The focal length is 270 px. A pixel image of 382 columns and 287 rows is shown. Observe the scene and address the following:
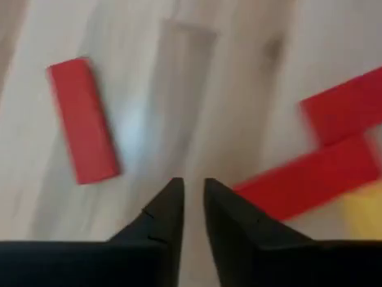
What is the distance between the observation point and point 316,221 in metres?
0.168

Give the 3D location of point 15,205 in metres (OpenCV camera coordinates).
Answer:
(-0.112, 0.039, 0.159)

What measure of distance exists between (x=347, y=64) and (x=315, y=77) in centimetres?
2.2

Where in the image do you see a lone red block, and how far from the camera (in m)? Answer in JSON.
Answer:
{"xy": [83, 119], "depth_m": 0.150}

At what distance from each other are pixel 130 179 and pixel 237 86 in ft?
0.295

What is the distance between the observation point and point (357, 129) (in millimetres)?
159

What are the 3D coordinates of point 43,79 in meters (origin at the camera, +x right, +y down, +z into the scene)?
(-0.096, -0.042, 0.165)

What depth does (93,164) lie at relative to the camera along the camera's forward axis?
0.491 feet

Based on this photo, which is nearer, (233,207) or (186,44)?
(233,207)

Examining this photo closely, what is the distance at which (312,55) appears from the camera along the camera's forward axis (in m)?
0.175

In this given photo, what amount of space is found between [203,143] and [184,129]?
0.58 inches

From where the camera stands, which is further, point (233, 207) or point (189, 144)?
point (189, 144)

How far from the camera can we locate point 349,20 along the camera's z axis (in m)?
0.177

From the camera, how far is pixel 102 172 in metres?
0.150

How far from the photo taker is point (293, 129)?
17.1 cm

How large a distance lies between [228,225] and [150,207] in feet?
0.076

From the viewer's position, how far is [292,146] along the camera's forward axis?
0.170 meters

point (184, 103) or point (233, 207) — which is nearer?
point (233, 207)
